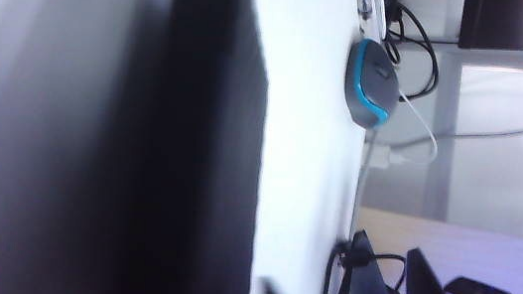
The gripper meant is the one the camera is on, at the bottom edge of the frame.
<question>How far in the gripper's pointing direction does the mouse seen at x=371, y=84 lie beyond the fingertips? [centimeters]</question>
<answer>30 centimeters from the fingertips.</answer>
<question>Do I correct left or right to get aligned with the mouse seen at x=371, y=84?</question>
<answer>Right!</answer>
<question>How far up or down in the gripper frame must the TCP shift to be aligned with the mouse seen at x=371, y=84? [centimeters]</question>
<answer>It's 10 centimeters down in the gripper's frame.</answer>
